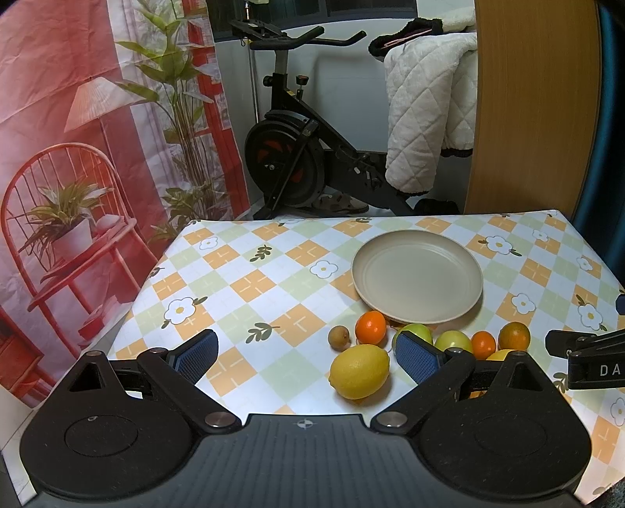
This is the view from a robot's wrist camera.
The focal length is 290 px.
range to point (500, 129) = 20.2 inches.
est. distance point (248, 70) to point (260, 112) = 10.5 inches.
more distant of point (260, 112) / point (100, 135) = Point (260, 112).
